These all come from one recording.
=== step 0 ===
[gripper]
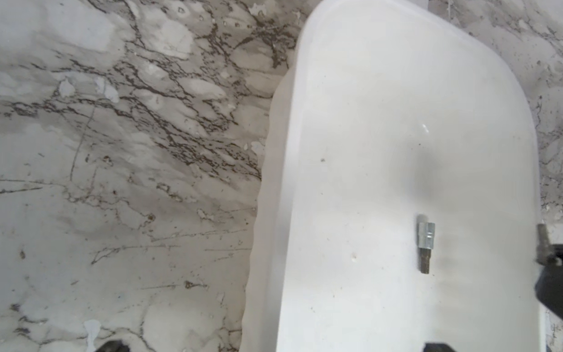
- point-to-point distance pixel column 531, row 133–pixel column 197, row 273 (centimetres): 19.8
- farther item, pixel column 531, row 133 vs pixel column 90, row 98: pixel column 531, row 133
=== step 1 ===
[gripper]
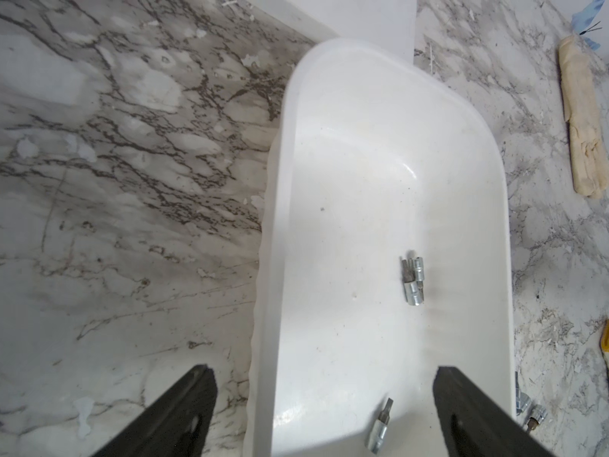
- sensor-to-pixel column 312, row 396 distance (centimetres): 16.2
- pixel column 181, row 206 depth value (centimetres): 14.4
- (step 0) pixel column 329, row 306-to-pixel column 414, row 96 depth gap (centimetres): 4.2
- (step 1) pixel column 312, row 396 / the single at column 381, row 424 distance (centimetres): 6.5
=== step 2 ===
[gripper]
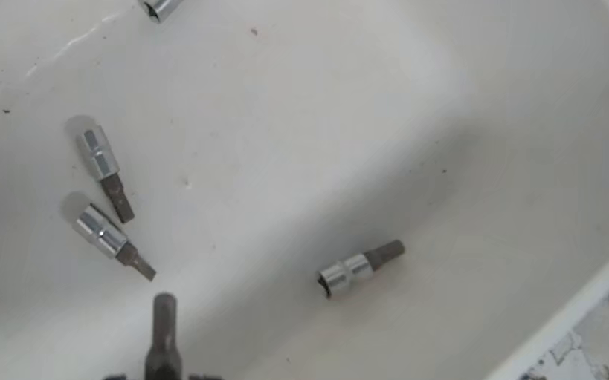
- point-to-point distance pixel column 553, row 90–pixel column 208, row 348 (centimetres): 14.3
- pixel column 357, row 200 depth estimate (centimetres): 21.0
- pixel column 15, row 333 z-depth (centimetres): 16.2
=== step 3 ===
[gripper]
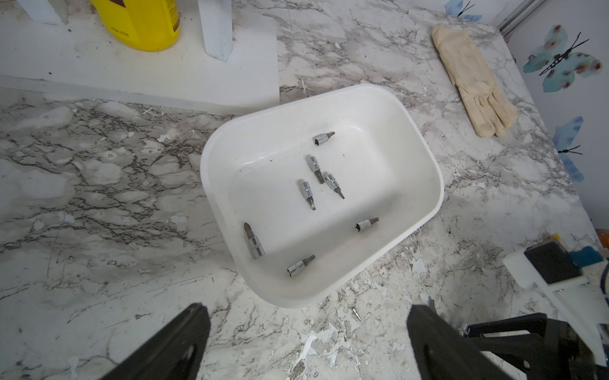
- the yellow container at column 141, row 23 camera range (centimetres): 20.3
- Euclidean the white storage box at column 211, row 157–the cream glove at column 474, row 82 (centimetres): 51.5
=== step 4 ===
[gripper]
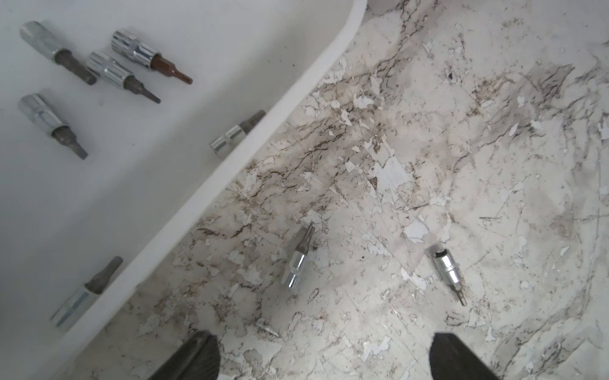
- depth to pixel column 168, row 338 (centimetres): 14.7
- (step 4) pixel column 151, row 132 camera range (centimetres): 15.5
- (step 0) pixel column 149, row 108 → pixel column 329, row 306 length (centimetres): 15.0
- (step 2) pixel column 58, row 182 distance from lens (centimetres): 16.8
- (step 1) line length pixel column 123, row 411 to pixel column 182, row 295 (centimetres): 5.3
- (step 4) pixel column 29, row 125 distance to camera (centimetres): 14.6
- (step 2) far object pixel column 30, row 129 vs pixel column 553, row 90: pixel column 553, row 90
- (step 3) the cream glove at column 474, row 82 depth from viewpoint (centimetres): 42.6
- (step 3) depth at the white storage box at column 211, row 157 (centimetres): 18.0
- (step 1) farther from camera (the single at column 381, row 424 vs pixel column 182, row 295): single at column 381, row 424
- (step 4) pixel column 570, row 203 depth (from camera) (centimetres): 19.0
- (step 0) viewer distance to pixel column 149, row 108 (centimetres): 16.3
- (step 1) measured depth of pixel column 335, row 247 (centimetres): 17.8
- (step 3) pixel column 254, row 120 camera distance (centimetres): 19.9
